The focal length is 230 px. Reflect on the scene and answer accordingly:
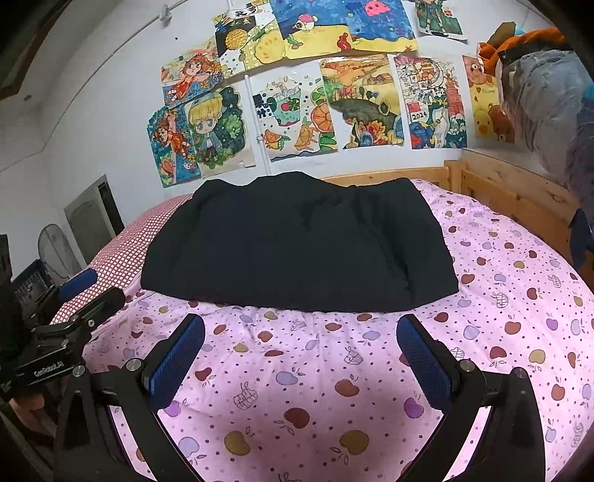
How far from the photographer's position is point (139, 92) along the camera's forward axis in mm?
684

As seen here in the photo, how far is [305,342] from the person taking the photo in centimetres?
23.3

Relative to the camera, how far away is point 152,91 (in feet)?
2.243

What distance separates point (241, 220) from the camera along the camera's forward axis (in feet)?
1.136

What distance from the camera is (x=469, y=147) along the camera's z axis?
64.2 cm

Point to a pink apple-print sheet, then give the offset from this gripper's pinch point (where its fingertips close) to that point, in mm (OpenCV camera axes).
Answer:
(334, 389), offset (27, 73, 26)

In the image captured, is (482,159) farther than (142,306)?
Yes

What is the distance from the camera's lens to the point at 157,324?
284mm

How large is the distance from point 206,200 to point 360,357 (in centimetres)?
39.6

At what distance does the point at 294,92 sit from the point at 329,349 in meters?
0.802

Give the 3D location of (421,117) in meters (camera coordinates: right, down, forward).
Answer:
(0.438, -0.479, 0.635)

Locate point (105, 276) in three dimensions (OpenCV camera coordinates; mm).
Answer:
(-392, 52, 338)

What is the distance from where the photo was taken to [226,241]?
0.332 m

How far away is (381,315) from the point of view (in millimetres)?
263

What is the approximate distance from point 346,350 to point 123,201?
139.4 cm

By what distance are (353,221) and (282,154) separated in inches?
23.66

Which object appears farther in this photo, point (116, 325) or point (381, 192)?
point (381, 192)

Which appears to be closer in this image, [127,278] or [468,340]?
[468,340]
